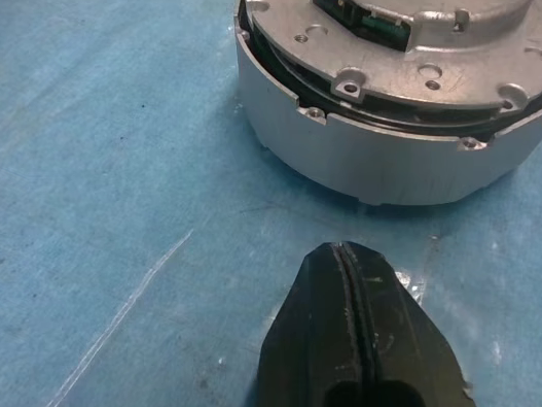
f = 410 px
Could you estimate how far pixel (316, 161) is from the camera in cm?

10.1cm.

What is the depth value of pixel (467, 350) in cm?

8.8cm.

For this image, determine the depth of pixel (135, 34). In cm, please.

15.9cm.

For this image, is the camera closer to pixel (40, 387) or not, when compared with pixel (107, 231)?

Yep.

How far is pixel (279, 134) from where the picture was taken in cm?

10.4cm.

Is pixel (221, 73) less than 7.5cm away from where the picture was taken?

Nope.

